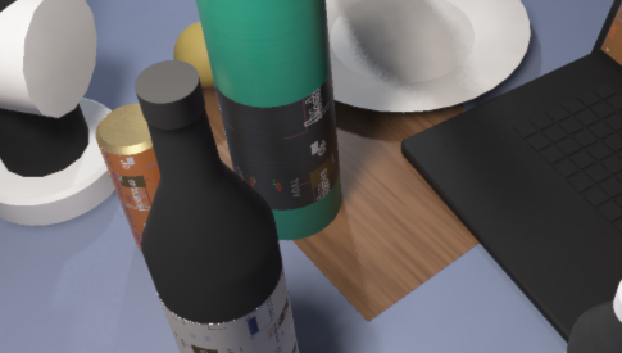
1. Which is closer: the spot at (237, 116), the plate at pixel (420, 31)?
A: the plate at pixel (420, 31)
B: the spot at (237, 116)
B: the spot at (237, 116)
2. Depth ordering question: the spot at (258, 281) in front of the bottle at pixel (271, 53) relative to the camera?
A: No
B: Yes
B: Yes
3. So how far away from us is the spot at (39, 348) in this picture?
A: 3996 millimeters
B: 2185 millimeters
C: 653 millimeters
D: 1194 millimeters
C: 653 millimeters
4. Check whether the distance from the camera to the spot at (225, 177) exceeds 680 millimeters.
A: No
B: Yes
A: No
